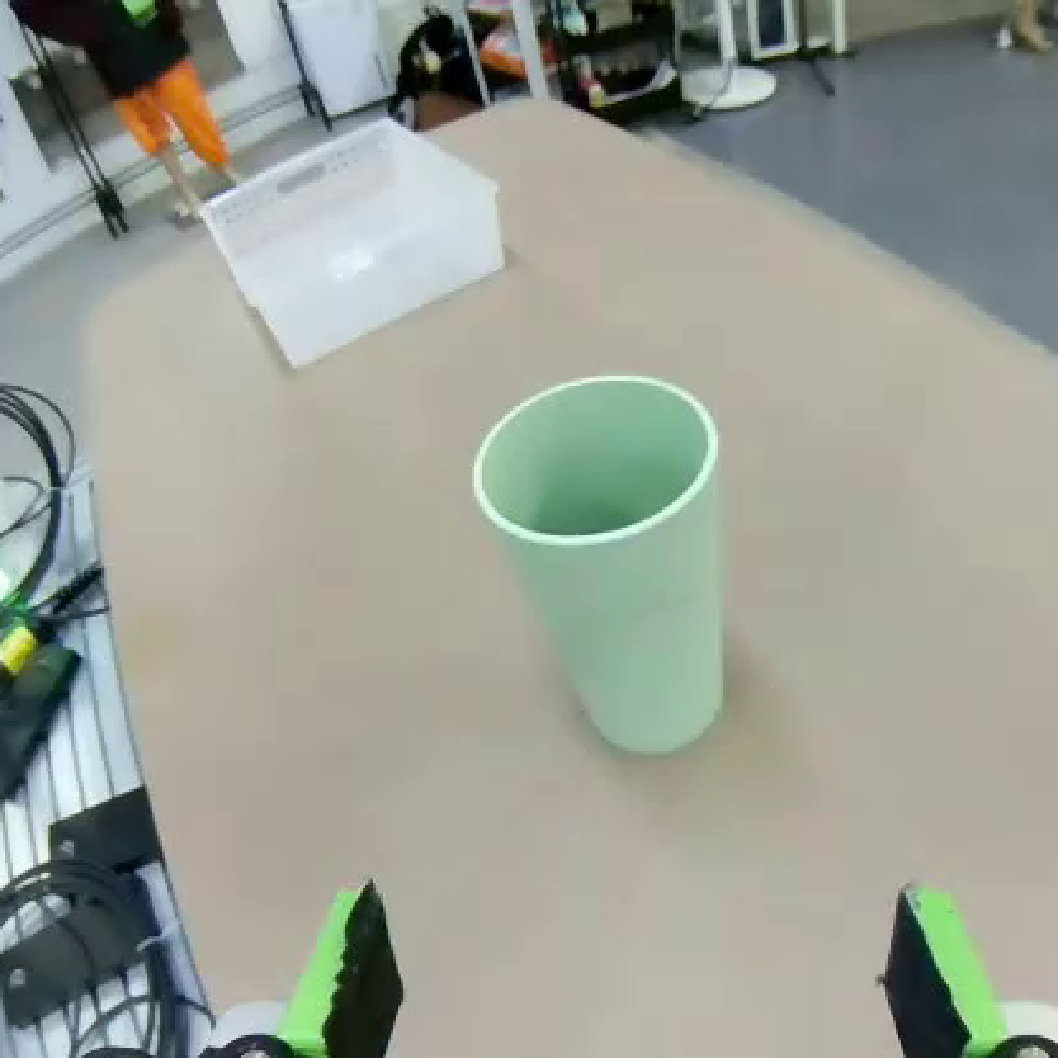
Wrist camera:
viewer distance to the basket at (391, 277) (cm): 64.6
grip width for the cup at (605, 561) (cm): 7.7
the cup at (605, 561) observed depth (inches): 12.0
